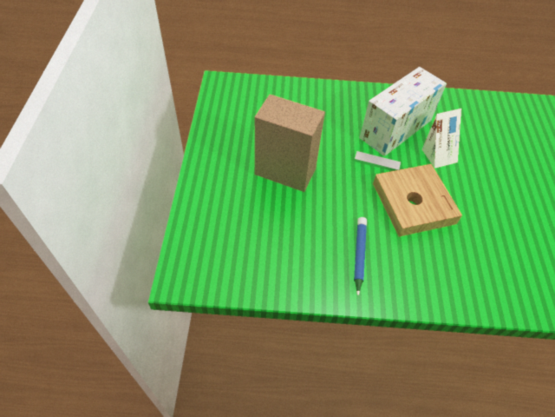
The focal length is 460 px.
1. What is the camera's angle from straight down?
36 deg
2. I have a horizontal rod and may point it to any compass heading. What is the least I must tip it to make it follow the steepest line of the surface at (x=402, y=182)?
0 deg
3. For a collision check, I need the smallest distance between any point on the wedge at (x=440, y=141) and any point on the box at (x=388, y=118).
0.036m
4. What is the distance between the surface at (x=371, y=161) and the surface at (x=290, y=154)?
0.186m
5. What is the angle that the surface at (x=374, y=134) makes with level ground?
90 deg
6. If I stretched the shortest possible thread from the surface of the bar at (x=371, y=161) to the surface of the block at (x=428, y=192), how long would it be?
0.014m
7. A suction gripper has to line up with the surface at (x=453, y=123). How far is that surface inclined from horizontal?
62 deg
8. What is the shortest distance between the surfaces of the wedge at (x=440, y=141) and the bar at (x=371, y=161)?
0.061m
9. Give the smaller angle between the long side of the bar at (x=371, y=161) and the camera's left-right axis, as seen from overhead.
17 deg
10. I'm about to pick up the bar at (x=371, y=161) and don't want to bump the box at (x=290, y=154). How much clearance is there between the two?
0.077m
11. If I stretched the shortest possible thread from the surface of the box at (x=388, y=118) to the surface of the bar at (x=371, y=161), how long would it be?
0.011m
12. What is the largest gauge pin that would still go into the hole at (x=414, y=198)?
0.028m
